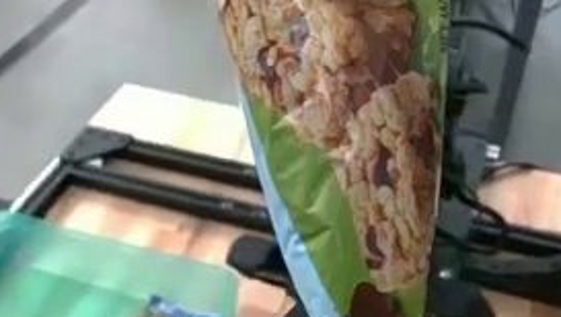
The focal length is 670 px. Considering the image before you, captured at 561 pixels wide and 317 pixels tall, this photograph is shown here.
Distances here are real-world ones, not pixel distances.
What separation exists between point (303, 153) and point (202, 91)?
2.316 metres

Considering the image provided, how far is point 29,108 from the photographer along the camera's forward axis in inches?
92.91

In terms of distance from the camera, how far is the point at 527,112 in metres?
2.206

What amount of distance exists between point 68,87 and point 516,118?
155.5cm

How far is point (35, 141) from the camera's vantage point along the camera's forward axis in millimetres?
2224

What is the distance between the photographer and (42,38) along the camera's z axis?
8.826 ft

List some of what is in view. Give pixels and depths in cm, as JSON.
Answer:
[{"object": "granola bar", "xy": [340, 99], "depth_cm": 9.2}]

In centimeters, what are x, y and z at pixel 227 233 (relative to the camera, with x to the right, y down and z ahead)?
(-5.4, 7.7, 67.7)

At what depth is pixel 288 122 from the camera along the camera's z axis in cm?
9.6

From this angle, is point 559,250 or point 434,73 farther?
point 559,250

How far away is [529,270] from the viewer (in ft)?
1.955

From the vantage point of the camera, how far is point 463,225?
615mm

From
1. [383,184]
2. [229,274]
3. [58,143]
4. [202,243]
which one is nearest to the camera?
[383,184]

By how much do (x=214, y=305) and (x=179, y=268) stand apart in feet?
0.181

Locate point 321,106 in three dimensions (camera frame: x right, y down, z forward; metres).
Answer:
(0.006, -0.007, 0.094)

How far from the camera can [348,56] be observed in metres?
0.092

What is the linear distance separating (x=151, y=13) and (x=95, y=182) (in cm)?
217.4
